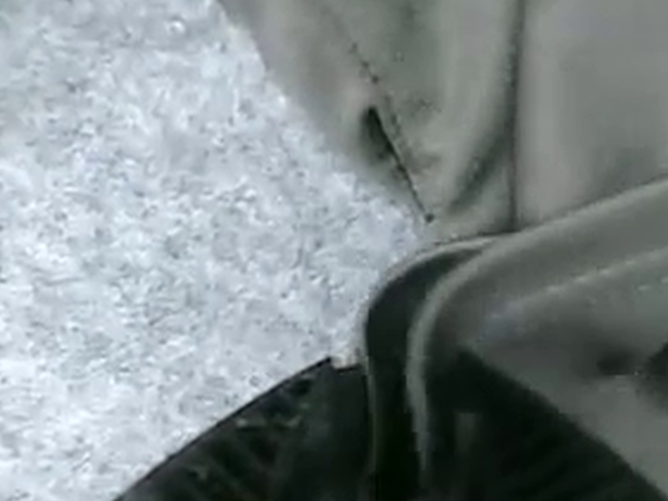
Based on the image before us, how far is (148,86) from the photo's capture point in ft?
0.47

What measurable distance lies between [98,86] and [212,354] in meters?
0.04

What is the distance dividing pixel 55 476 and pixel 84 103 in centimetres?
6.1

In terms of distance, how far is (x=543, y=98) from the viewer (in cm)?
12.5

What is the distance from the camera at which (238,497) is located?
108 mm

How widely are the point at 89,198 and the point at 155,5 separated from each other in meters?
0.03

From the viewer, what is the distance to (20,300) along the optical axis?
0.16 m

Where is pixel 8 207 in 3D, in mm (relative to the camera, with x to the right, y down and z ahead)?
(-45, -6, 154)

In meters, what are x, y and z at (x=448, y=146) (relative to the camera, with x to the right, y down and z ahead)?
(0.014, -0.013, 0.130)

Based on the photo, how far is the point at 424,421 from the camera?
0.13 meters

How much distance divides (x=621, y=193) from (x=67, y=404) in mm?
89

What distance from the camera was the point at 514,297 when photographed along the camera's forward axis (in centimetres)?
13.5

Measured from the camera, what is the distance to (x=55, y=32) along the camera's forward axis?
143 mm

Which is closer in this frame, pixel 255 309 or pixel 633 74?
pixel 633 74

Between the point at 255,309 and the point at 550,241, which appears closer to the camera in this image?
the point at 550,241

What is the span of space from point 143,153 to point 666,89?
6.9 cm

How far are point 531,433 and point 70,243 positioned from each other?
73mm

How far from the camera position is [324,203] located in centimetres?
14.8

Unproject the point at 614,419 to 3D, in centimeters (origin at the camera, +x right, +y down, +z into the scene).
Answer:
(3.8, 2.3, 14.3)

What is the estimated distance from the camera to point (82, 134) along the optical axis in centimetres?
14.8
